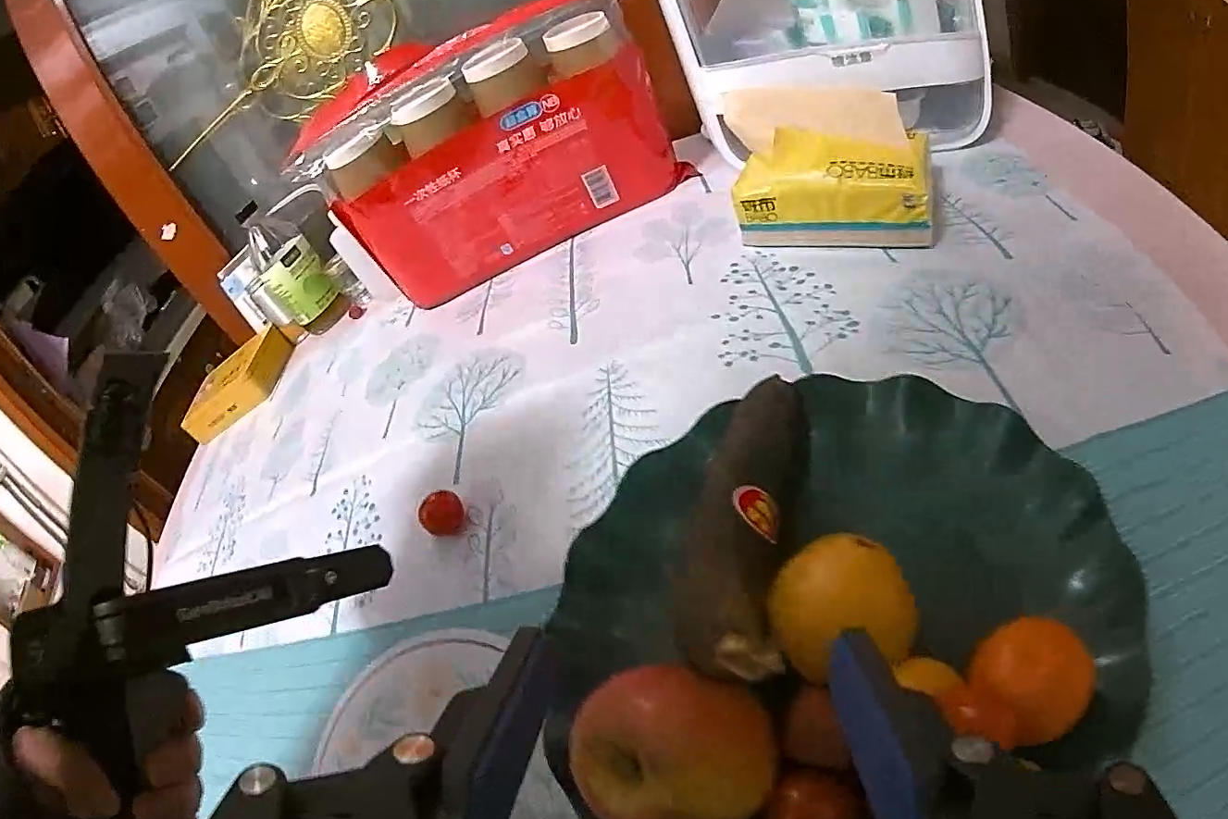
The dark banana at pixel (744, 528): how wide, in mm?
About 43mm across.
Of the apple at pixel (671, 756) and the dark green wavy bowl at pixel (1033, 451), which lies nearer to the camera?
The apple is closer to the camera.
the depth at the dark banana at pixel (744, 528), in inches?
The depth is 8.3in.
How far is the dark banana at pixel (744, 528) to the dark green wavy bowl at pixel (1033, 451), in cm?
About 13.0cm apart.
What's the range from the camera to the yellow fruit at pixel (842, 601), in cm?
17.2cm or so.
